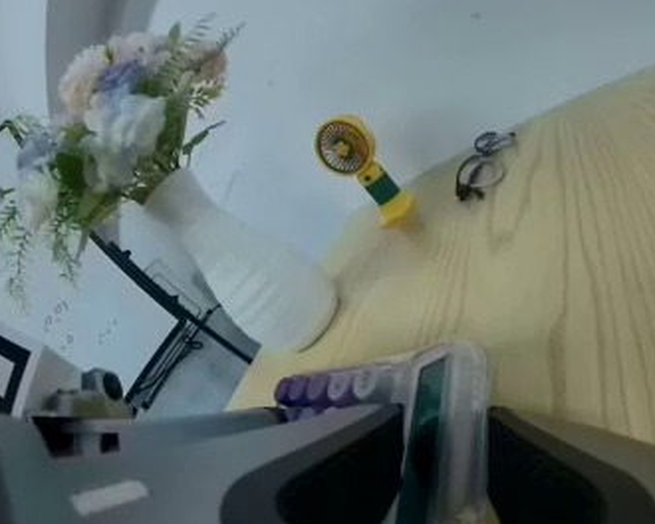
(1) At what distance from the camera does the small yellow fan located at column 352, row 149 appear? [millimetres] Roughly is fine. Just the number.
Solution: 362
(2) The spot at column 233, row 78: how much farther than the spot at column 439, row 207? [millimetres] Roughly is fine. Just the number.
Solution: 203
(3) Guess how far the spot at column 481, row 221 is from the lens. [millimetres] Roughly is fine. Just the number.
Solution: 221
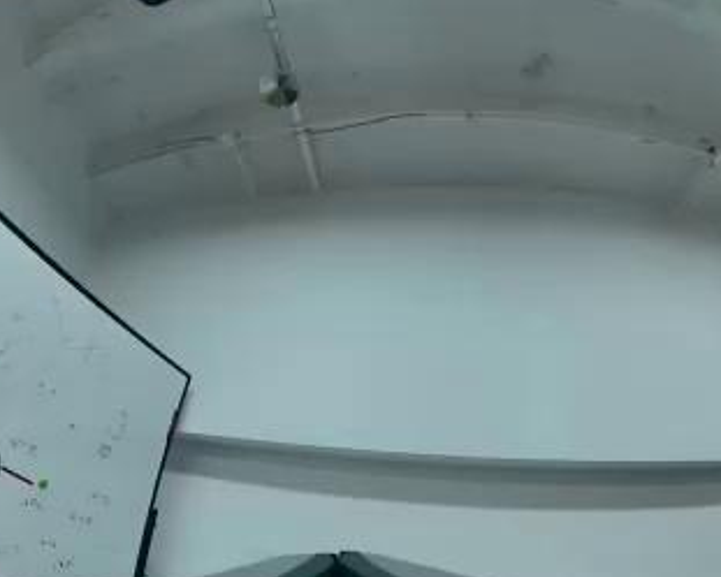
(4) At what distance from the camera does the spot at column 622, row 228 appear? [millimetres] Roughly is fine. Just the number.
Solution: 1754
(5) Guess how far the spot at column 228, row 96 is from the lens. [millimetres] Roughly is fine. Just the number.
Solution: 1992
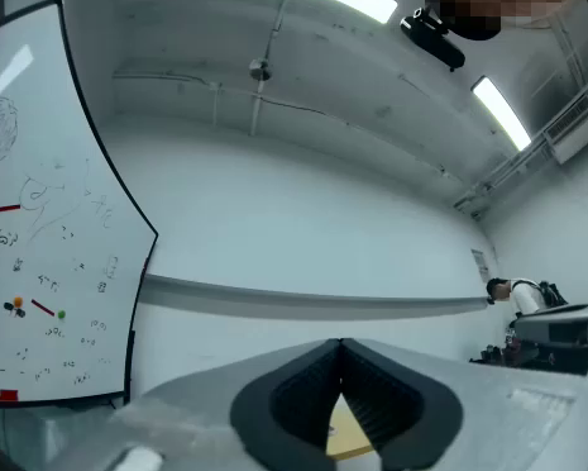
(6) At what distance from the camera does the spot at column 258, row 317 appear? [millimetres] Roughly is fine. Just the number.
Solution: 1204
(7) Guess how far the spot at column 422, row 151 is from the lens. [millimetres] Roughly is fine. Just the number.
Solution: 1969
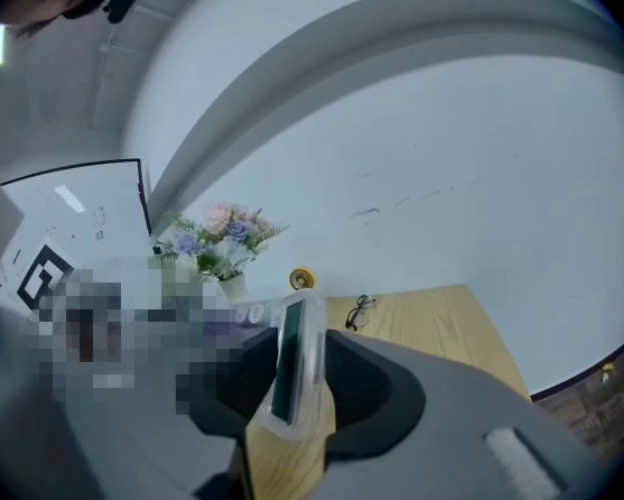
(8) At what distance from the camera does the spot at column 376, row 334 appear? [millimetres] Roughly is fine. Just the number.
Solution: 322
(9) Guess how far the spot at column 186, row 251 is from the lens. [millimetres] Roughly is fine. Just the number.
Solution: 209
